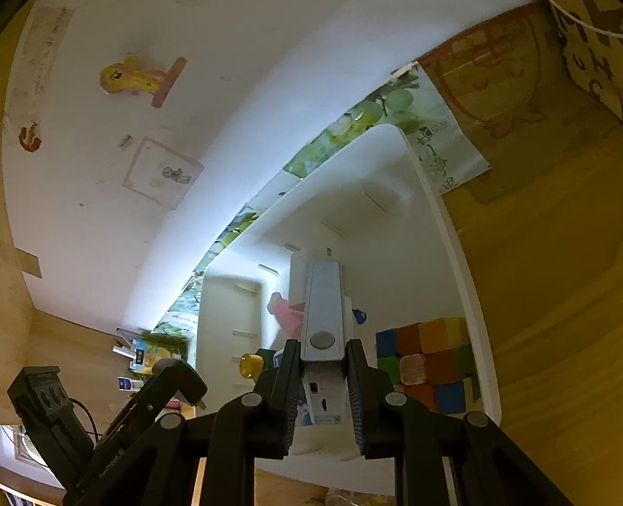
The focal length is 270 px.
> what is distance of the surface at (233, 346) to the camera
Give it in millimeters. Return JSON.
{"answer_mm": 338}
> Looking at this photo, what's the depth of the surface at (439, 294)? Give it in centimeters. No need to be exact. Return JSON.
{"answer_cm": 20}
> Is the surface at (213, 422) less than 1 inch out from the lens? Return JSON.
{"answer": false}
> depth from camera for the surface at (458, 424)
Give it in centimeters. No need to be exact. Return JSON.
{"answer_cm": 6}
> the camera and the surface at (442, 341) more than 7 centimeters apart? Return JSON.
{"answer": true}
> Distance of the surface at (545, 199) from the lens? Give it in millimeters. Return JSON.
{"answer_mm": 149}
